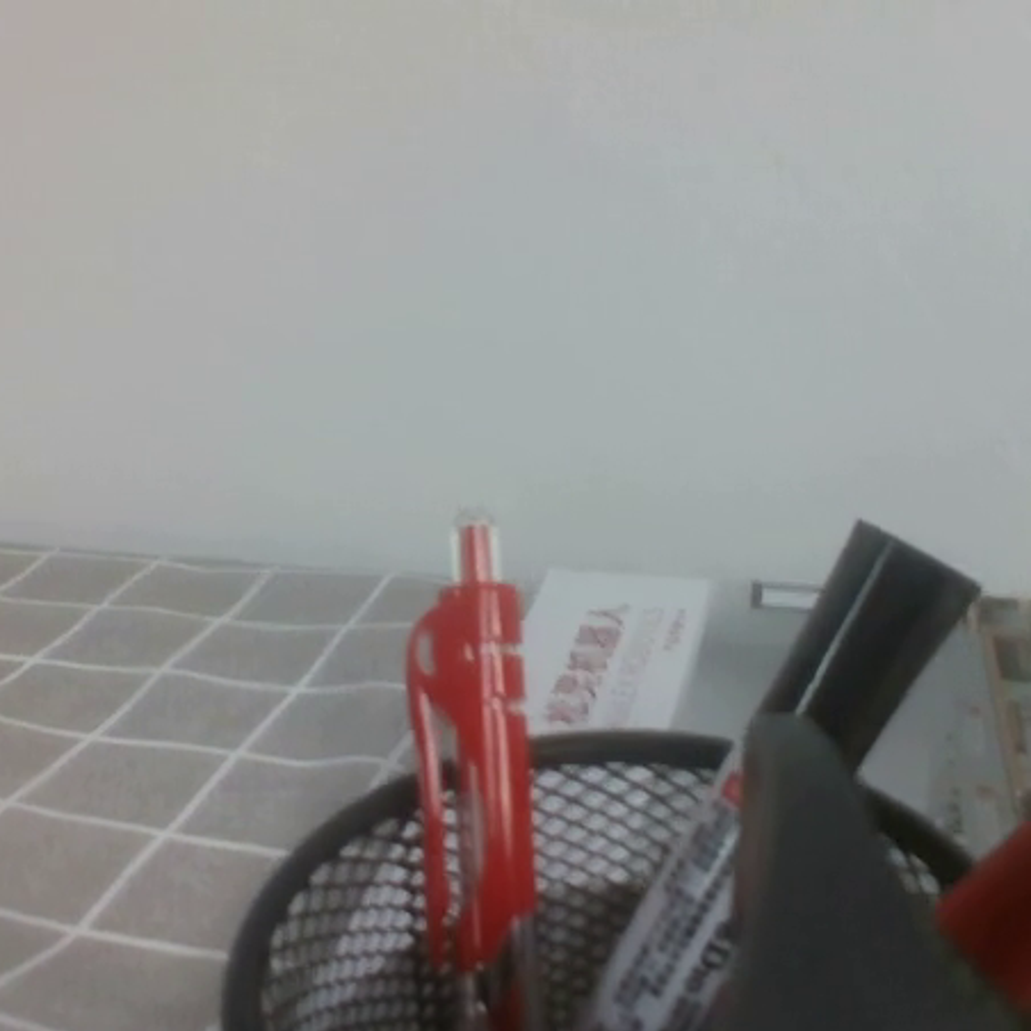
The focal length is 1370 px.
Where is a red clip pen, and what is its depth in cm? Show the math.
Pixel: (464, 660)
Edges: (422, 811), (531, 804)
Size in the image = √((531 - 422)² + (811 - 804)²) = 109 px
Physical size ≈ 1.5 cm
Depth = focal length × physical size / size in the image = 1370 × 1.5 / 109 = 18.9 cm
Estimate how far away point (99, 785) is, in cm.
38.4
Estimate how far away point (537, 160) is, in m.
0.435
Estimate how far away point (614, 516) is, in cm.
48.1
